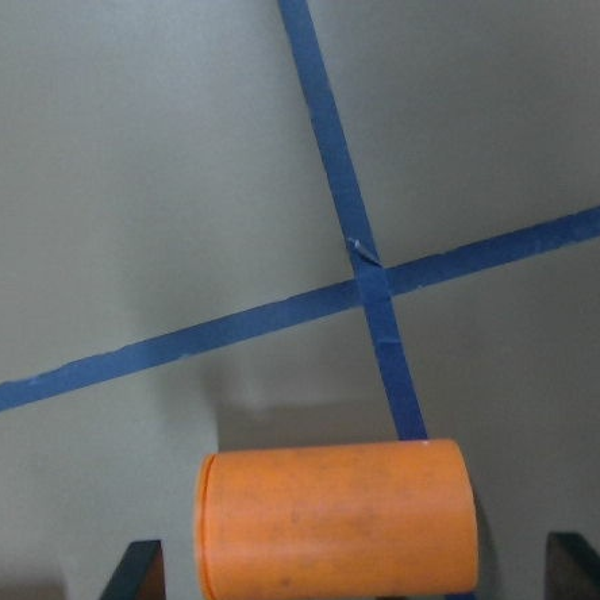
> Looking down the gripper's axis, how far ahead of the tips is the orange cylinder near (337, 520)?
Approx. 0.8 in.
